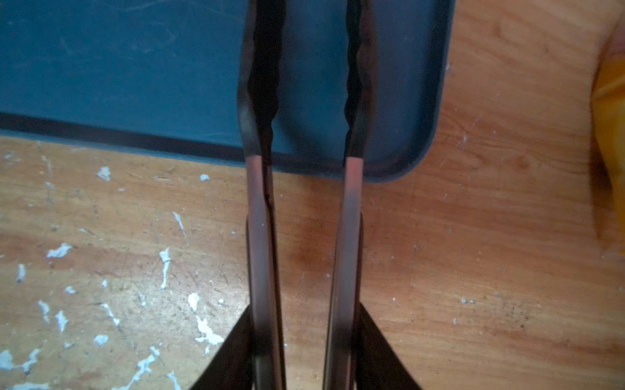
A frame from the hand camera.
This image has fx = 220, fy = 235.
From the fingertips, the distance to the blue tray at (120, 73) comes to 14 centimeters.
